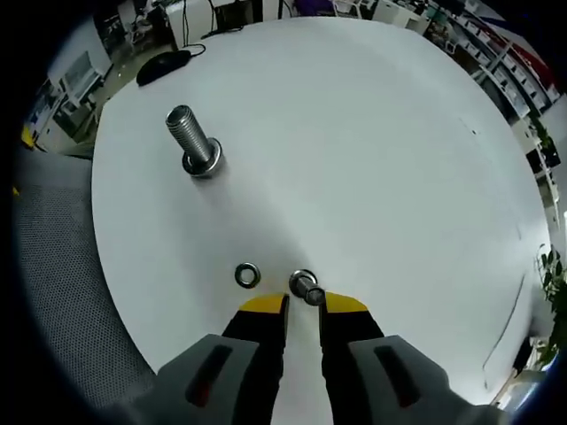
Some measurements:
ok so the point at <414, 288> and the point at <368, 117>, which one is further away from the camera in this shot
1) the point at <414, 288>
2) the point at <368, 117>
2) the point at <368, 117>
Based on this photo, what's the distance between the point at <169, 122> and the point at <414, 288>?
1) 0.22 m
2) 0.15 m
3) 0.33 m
4) 0.49 m
1) 0.22 m
need distance the point at <430, 261> to the point at <431, 182>
1) 0.08 m
2) 0.04 m
1) 0.08 m
Farther one, the point at <308, 289> or the point at <431, 182>?
1) the point at <308, 289>
2) the point at <431, 182>
2) the point at <431, 182>
Given 0.07 m, is the point at <430, 261> nearer the camera than that?
1) No
2) Yes
1) No
camera to the point at <169, 122> distance pls
1) 0.14 m
2) 0.09 m
2) 0.09 m
depth of the point at <163, 345>
1) 0.03 m
2) 0.05 m
3) 0.10 m
4) 0.01 m
3) 0.10 m
Judging from the image, how far is the point at <308, 289> from the point at <163, 345>?
1) 0.03 m
2) 0.14 m
3) 0.07 m
2) 0.14 m
